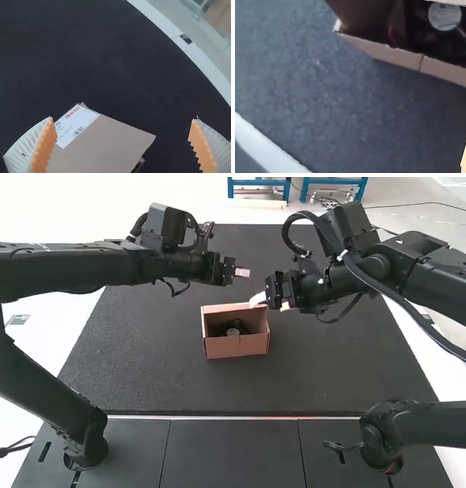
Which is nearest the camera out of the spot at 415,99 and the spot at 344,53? Depth-wise, of the spot at 415,99 and the spot at 344,53, the nearer is the spot at 415,99.
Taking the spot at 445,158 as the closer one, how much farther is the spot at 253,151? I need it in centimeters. The distance from the camera to the spot at 253,151 exceeds that to the spot at 445,158 by 12.3 cm.
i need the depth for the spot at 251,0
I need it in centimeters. The estimated depth of the spot at 251,0 from the camera is 52.3 cm.
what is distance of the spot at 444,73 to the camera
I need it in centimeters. Along the camera's viewing axis, the spot at 444,73 is 31.5 cm out.
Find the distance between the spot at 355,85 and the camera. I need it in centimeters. Relative to the camera, the spot at 355,85 sits at a depth of 39.6 cm.
